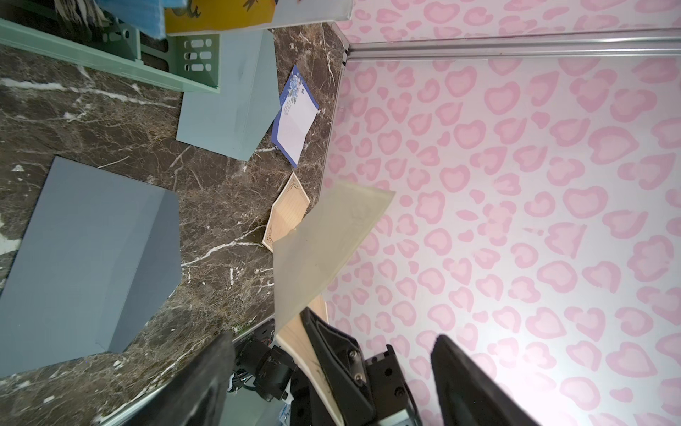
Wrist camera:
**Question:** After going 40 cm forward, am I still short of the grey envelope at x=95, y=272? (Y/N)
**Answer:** N

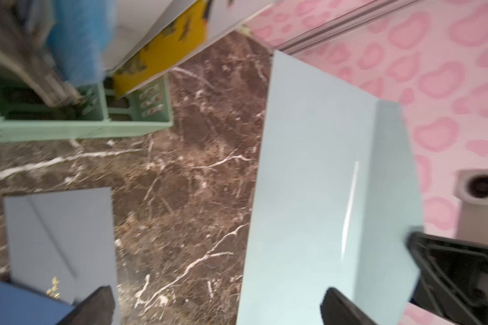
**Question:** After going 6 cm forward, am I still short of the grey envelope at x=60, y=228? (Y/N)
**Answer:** Y

